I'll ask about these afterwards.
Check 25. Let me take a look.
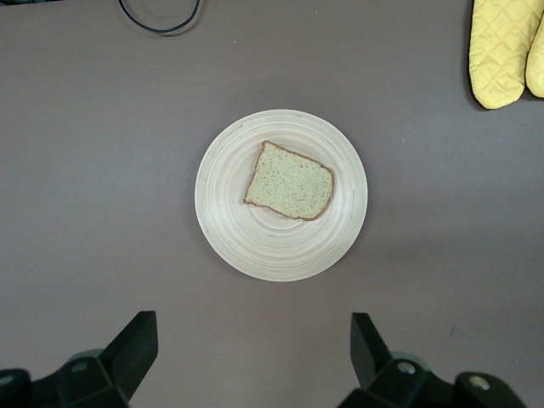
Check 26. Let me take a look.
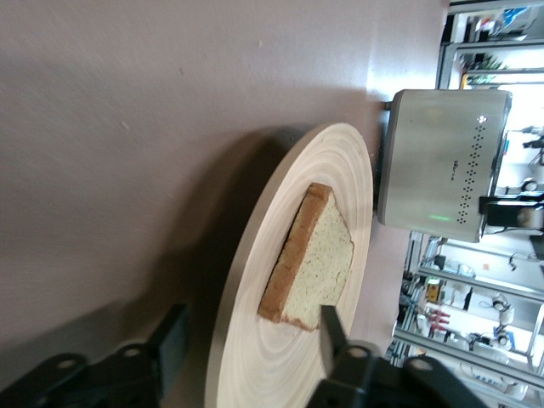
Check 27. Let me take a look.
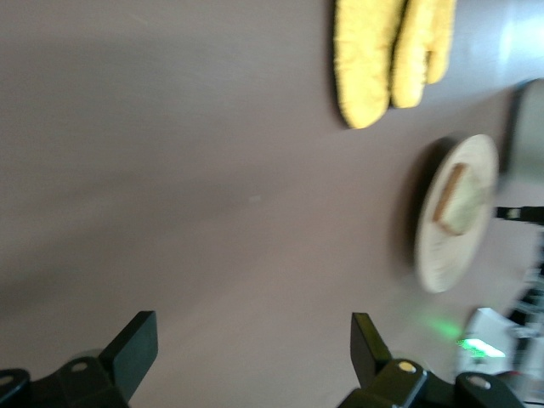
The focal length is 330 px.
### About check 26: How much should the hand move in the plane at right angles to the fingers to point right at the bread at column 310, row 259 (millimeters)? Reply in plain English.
Move 37 mm right and 16 mm up to align with the bread at column 310, row 259.

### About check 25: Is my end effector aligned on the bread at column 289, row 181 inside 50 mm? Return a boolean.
False

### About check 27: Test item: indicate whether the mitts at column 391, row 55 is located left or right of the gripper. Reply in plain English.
I'd say right.

